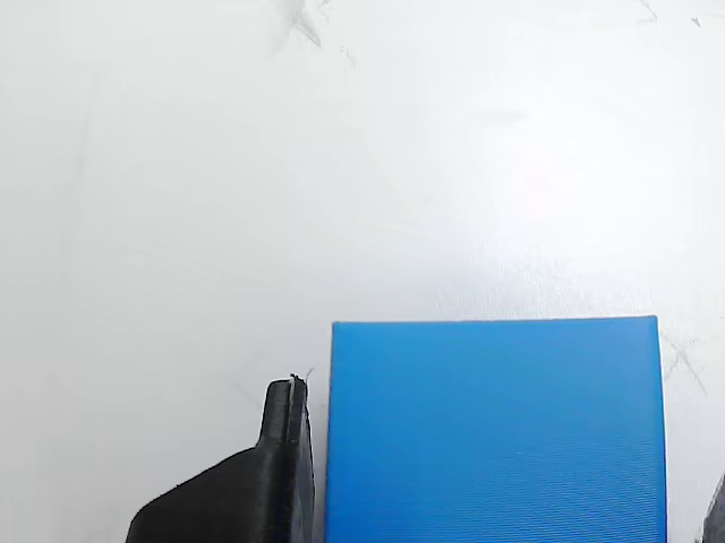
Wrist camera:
From the lens, the surface at (333,24) is about 22.0 centimetres away.
The distance from the surface at (304,265) to the surface at (348,166) is 2.9 centimetres.
The camera depth at the surface at (358,52) is 21.6 centimetres.
The surface at (304,265) sits 19.2 centimetres from the camera.
